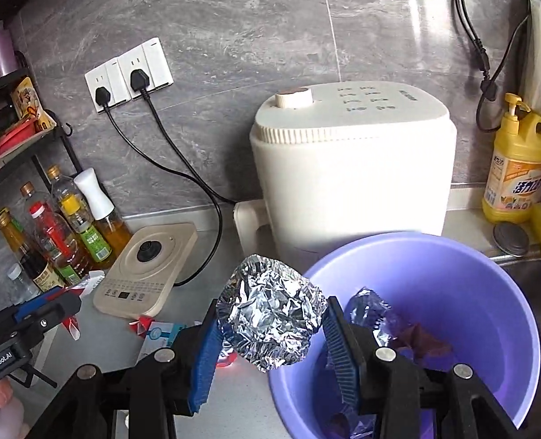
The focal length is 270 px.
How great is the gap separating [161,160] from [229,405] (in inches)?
16.97

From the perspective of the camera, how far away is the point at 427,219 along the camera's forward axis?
0.223 metres

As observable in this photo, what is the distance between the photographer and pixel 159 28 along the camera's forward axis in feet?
1.079

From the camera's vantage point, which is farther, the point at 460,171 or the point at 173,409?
the point at 460,171

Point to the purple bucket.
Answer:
(512, 298)

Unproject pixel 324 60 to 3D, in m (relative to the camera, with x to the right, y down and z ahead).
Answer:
(0.078, -0.237, 0.348)

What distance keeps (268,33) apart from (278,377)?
41.2 cm

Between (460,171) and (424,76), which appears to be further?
(460,171)

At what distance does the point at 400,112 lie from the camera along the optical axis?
199 millimetres

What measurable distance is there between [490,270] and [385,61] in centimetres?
32.5

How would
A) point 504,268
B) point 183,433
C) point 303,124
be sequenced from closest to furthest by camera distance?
1. point 303,124
2. point 183,433
3. point 504,268

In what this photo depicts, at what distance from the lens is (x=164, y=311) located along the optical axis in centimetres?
40.9

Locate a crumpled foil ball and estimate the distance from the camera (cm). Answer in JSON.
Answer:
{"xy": [270, 313], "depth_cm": 10.2}

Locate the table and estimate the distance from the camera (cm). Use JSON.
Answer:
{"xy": [228, 430], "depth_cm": 24.3}

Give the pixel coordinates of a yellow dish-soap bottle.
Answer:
(519, 160)

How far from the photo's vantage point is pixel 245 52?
0.353 meters

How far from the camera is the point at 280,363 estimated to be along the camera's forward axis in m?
0.101

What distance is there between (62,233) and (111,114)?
0.257 m

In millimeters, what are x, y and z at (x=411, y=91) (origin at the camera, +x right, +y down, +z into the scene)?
(156, -144, 250)

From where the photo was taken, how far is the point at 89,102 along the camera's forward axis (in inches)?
16.18

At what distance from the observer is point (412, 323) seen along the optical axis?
0.250m
